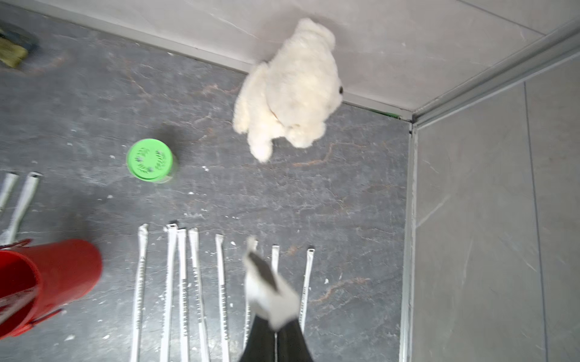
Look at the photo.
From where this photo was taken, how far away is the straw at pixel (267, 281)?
roughly 0.084 metres
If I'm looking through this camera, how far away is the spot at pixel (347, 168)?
roughly 0.477 metres
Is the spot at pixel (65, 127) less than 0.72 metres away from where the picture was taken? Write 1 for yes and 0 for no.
1
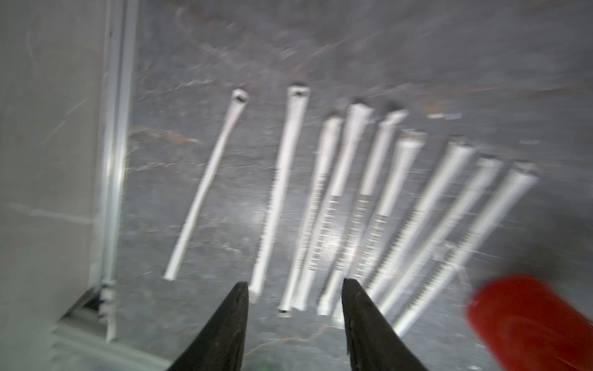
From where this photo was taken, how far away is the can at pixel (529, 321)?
roughly 0.193 metres
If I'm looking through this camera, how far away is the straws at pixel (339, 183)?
roughly 0.209 metres
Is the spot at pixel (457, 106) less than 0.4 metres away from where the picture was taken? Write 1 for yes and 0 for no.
1
